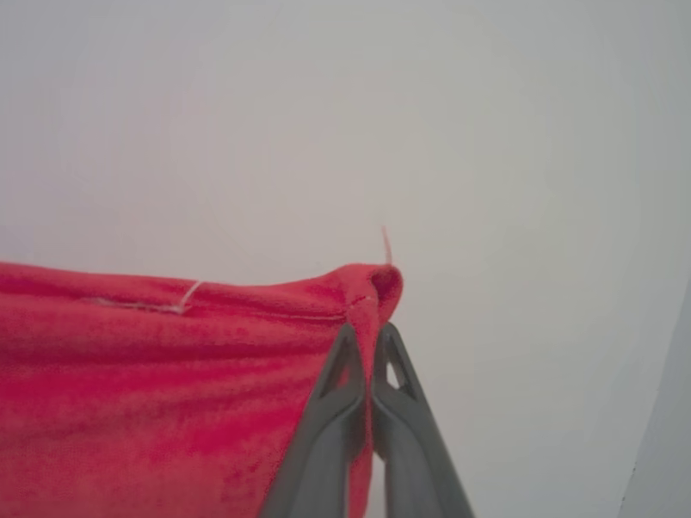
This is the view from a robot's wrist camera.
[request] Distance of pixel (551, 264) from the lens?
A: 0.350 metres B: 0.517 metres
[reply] A: 0.350 metres
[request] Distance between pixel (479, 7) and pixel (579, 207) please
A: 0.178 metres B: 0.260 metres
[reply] A: 0.178 metres
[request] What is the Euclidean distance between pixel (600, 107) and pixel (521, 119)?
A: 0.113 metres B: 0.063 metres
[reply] B: 0.063 metres
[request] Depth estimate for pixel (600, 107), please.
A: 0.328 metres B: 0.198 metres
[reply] A: 0.328 metres
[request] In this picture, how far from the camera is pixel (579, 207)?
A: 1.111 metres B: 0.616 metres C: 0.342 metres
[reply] C: 0.342 metres
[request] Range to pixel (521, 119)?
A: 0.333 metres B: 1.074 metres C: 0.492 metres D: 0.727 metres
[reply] A: 0.333 metres
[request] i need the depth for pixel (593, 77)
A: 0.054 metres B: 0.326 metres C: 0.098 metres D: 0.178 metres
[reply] B: 0.326 metres
